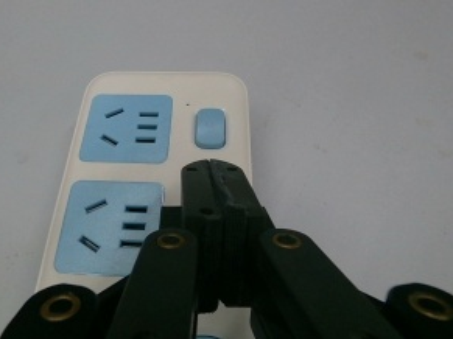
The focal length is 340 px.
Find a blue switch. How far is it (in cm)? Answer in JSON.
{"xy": [210, 120], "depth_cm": 13.5}
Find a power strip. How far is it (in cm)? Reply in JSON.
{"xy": [164, 120], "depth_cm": 13.8}
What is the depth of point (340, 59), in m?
0.185
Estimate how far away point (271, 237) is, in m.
0.076
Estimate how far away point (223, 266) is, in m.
0.082
